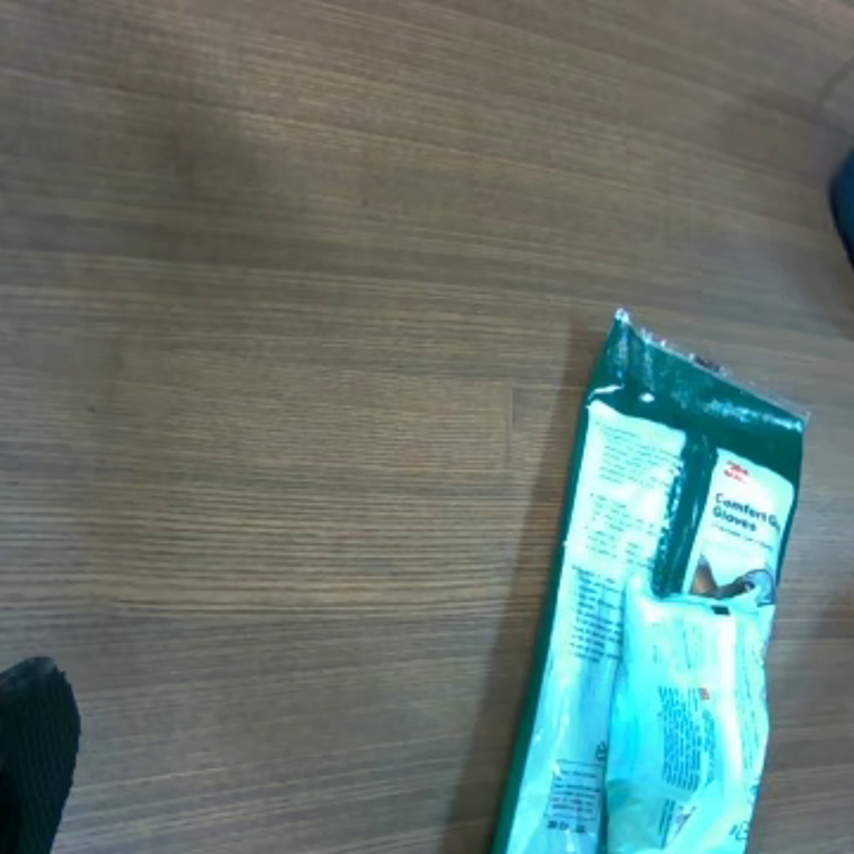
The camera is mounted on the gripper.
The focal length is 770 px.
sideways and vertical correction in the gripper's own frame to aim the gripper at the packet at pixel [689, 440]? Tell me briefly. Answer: Move the gripper 0.101 meters right and 0.096 meters down.
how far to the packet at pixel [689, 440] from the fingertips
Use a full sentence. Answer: The distance from the fingertips to the packet at pixel [689, 440] is 0.295 meters.
